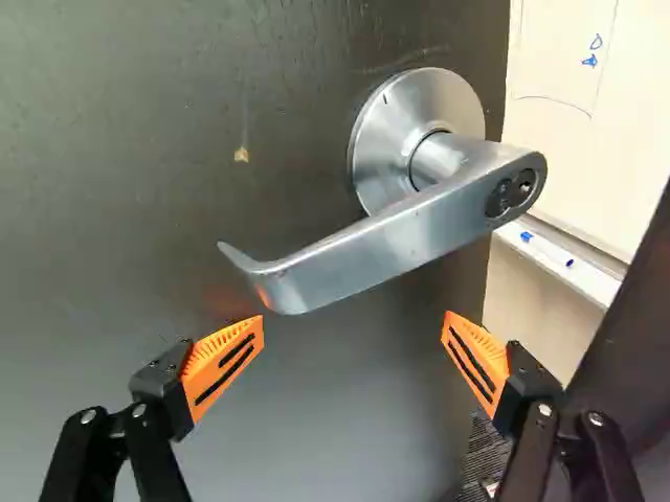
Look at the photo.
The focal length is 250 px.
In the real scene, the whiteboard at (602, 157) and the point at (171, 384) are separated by 590 mm, point to point.
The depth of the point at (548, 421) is 97 mm.
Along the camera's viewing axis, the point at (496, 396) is 121 mm out.
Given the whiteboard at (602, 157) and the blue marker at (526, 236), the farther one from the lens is the blue marker.
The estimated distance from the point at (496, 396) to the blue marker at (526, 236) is 549 mm.
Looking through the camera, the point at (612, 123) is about 348 mm away.
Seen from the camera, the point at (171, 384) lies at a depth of 109 mm.
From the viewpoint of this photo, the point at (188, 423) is 114 mm away.
